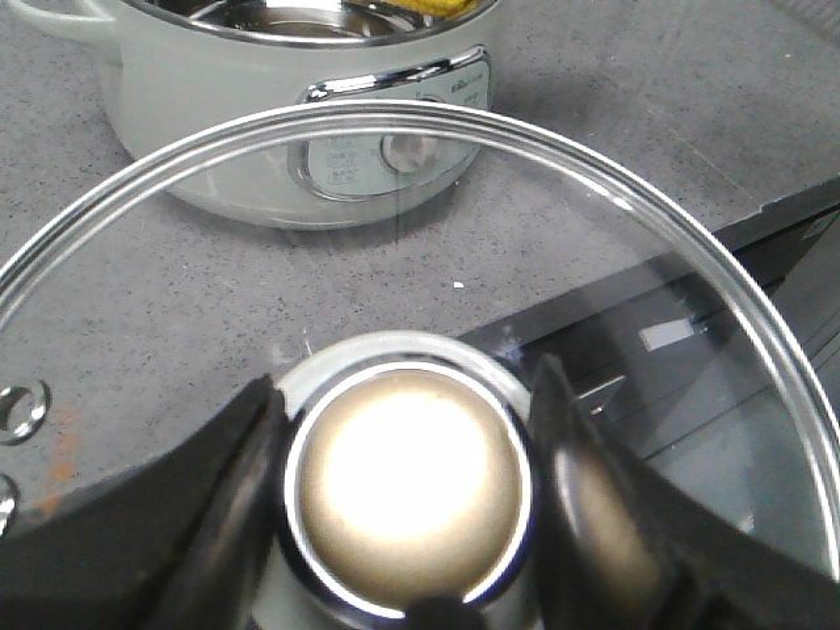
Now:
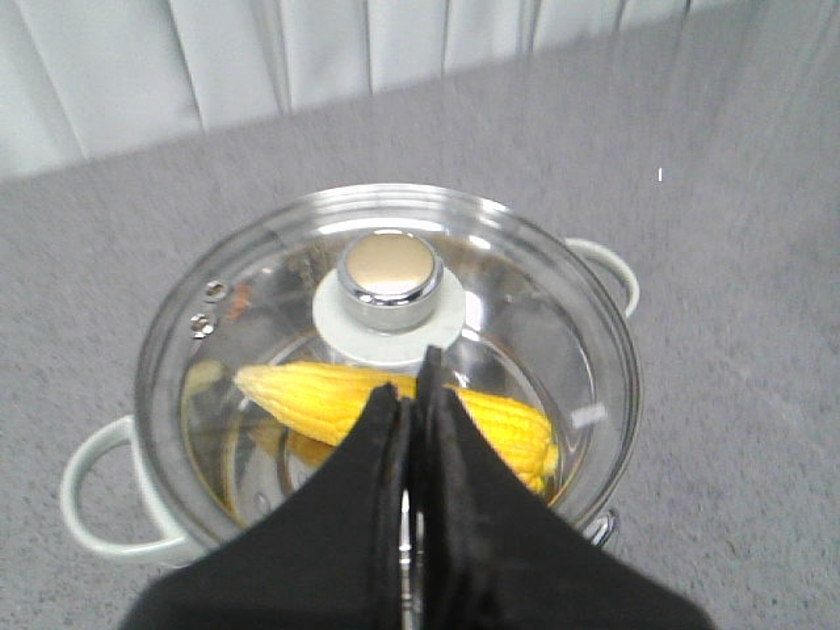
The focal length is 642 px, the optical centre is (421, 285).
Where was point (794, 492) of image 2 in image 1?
[649, 155]
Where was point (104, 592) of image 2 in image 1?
[42, 179]
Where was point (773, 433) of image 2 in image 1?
[638, 121]
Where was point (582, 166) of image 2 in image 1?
out of view
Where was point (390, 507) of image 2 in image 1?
on the gripper
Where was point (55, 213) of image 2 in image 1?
out of view
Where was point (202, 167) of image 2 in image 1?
out of view
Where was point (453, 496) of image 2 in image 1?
on the gripper
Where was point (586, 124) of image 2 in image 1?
out of view
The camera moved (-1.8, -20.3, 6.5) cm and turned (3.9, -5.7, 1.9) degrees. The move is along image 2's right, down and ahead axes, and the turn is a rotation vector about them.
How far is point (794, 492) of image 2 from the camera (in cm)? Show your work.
Match in image 1: (649, 155)
Lens distortion: small
Without the rotation = (649, 155) rotated by (-3.9, 5.7, -1.9) degrees = (717, 187)
Disparity in y = 187 - 492 = -305 px
Pixels from centre = 187 - 285 = -98 px
Depth = (focal length * move down - pixels from centre * move ahead) / disparity = (642 * (-20.3) - (-98) * 6.5) / (-305) = (-13032.6 - (-637)) / (-305) = -12395.6 / (-305) = 40.6 cm
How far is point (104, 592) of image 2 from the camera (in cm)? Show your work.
Match in image 1: (42, 179)
Lens distortion: small
Without the rotation = (42, 179) rotated by (-3.9, 5.7, -1.9) degrees = (124, 239)
Disparity in y = 239 - 592 = -353 px
Pixels from centre = 239 - 285 = -46 px
Depth = (focal length * move down - pixels from centre * move ahead) / disparity = (642 * (-20.3) - (-46) * 6.5) / (-353) = (-13032.6 - (-299)) / (-353) = -12733.6 / (-353) = 36.1 cm
